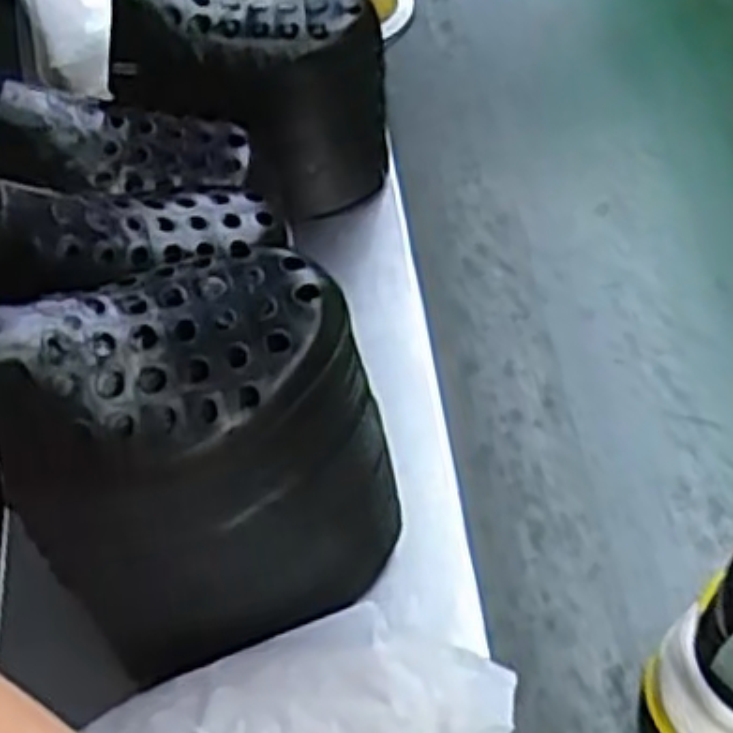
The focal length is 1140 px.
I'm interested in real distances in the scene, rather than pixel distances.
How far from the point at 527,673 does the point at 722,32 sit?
499mm

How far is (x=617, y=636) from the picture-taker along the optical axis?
56.9 cm

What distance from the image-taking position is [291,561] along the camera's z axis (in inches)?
19.79

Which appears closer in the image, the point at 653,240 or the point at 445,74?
the point at 653,240

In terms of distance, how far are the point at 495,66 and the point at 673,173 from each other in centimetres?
15.0

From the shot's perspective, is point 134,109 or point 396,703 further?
point 134,109

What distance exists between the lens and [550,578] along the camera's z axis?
1.923 ft

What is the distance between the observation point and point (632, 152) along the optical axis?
0.771 meters

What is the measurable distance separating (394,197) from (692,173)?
20.6 centimetres

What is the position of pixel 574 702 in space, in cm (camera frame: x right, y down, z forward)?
(9.6, 15.6, 55.0)

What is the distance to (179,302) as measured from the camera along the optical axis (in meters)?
0.437

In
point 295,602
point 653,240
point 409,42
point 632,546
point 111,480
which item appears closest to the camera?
point 111,480

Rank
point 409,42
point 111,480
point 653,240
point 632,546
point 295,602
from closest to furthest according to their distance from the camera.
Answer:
point 111,480 → point 295,602 → point 632,546 → point 653,240 → point 409,42

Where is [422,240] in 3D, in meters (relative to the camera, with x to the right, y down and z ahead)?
(0.035, -0.078, 0.711)

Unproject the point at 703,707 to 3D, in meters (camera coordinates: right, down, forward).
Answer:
(0.141, 0.143, 0.501)

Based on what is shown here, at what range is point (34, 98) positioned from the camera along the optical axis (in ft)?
1.853

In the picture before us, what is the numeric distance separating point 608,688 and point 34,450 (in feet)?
0.971

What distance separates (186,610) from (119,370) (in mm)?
134

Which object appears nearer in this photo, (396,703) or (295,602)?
(396,703)

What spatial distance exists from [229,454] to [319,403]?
41 mm

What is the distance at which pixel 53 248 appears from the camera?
45.4cm

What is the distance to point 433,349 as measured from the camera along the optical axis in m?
0.661

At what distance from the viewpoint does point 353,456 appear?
0.485 m
